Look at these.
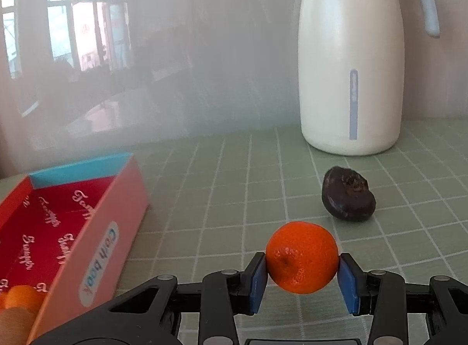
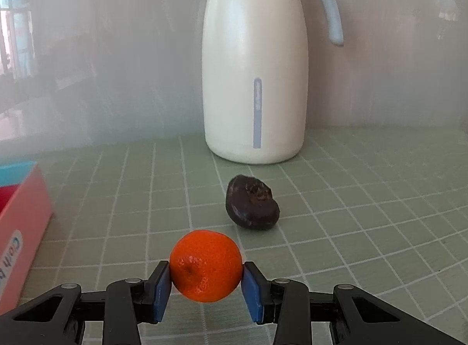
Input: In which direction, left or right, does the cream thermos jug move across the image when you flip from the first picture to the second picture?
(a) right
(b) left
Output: b
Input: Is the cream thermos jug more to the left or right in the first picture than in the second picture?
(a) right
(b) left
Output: a
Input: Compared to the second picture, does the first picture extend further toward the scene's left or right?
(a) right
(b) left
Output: b
